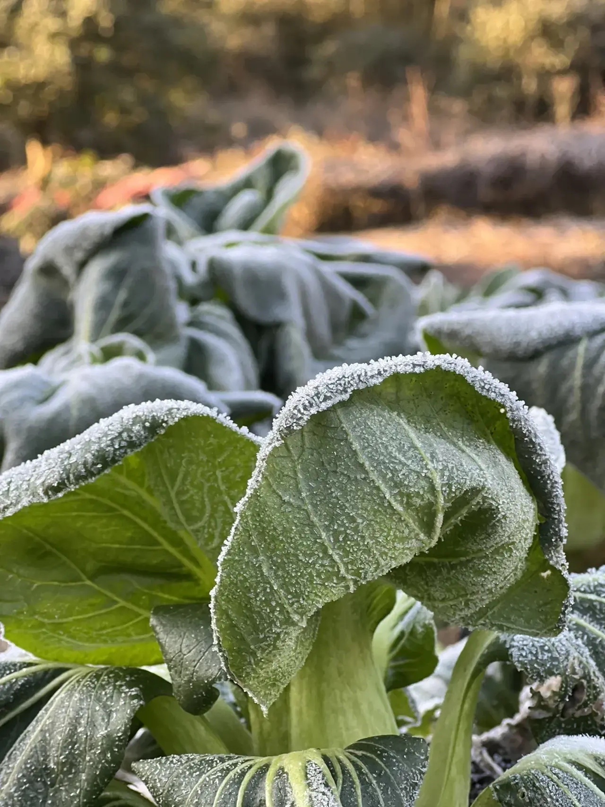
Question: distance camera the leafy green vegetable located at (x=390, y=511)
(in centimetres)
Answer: Looks like 29.6 centimetres.

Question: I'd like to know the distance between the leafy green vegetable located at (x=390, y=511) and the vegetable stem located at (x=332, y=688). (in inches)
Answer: 3.9 inches or so.

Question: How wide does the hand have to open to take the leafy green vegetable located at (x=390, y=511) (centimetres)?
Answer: Maybe 9.4 centimetres.

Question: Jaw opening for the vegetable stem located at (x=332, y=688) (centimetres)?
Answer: Approximately 3.6 centimetres.

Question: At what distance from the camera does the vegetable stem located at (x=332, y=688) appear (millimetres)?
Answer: The camera is 370 millimetres from the vegetable stem located at (x=332, y=688).

